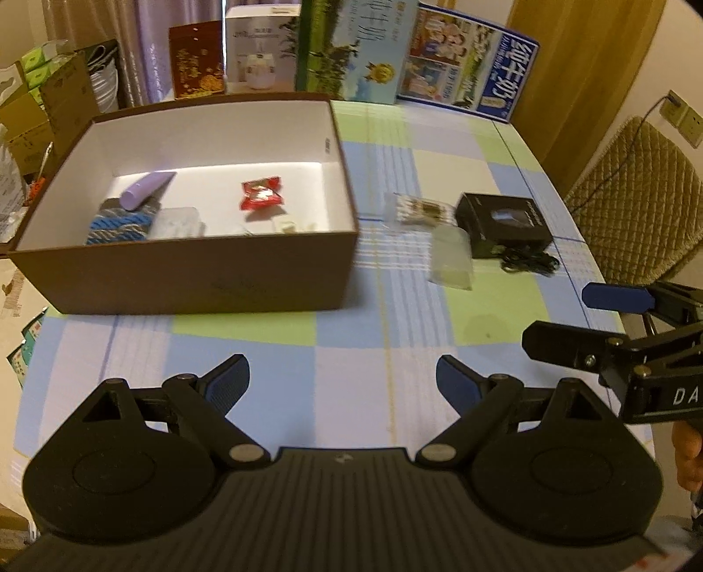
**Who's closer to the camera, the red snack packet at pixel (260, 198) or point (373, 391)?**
Point (373, 391)

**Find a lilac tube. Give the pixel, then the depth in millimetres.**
(147, 189), 354 millimeters

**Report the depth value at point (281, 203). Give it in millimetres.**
Roughly 374 millimeters

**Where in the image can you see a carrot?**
Not in this picture

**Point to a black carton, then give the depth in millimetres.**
(503, 225), 374 millimeters

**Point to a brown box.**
(189, 275)

